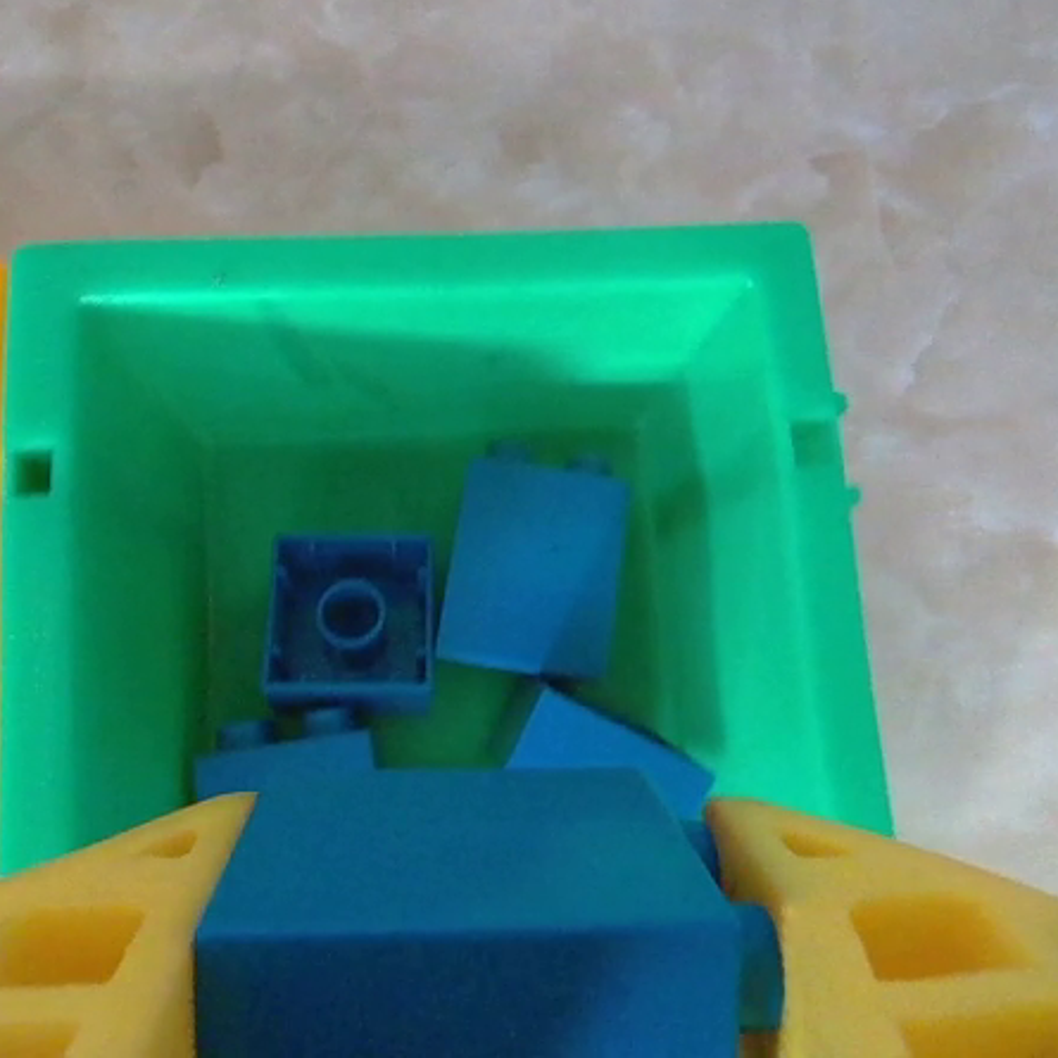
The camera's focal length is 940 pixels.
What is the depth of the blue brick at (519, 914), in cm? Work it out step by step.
Real size ≈ 3.4 cm
Opposite edges: (208, 914), (735, 914)
Size in pixels = 735 - 208 = 527 px
Distance = focal length * real size / size in pixels = 940 * 3.4 / 527 = 6.1 cm
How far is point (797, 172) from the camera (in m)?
0.230
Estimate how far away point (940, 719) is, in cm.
20.6
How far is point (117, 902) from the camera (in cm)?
6.8
